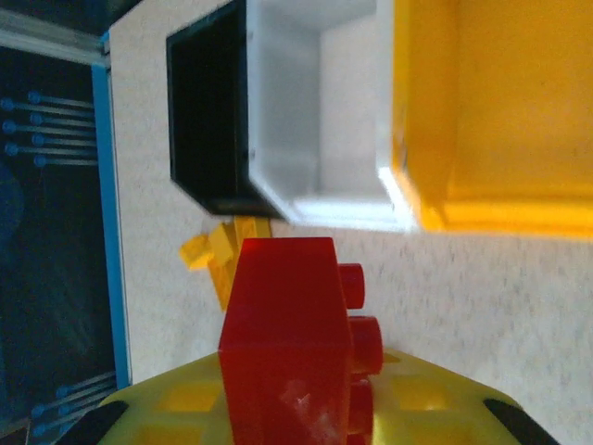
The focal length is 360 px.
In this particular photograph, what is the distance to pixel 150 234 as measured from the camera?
0.569 metres

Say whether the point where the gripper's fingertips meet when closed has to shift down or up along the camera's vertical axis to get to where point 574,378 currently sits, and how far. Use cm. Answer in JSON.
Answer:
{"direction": "down", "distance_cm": 5.9}

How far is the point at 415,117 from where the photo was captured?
0.658 feet

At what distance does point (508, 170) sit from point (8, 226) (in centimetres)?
73.5

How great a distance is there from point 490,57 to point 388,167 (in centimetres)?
10.9

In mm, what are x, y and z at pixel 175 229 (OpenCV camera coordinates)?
(-174, 5, 516)

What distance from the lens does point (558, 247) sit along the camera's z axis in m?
0.219

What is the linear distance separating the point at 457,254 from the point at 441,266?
15mm

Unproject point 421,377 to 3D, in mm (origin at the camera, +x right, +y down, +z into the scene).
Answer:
(24, 30, 70)

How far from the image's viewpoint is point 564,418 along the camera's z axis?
22.5cm

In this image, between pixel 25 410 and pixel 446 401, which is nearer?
pixel 446 401

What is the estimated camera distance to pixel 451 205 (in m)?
0.216

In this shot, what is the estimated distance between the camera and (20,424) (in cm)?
29.4

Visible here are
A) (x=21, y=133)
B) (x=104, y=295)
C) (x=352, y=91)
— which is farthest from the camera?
(x=104, y=295)

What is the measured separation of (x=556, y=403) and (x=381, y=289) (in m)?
0.135

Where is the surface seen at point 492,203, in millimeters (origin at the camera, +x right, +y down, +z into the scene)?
(109, -13, 201)

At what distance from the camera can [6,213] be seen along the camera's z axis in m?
0.609

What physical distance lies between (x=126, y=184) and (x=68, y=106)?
21.6 centimetres

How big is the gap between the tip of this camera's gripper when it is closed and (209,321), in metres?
0.414

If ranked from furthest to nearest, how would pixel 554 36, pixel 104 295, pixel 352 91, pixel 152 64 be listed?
pixel 104 295 > pixel 152 64 > pixel 352 91 > pixel 554 36

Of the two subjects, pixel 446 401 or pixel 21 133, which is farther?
pixel 21 133

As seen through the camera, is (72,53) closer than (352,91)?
No

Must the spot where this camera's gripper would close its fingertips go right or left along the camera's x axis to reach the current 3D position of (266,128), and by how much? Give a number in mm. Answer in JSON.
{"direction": "left", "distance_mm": 26}

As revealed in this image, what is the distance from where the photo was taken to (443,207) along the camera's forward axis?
0.220 metres

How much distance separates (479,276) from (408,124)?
0.125 m

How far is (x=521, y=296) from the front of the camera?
0.235 metres

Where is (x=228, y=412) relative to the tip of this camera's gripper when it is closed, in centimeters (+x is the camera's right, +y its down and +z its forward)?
(-1.3, -0.4, -3.4)
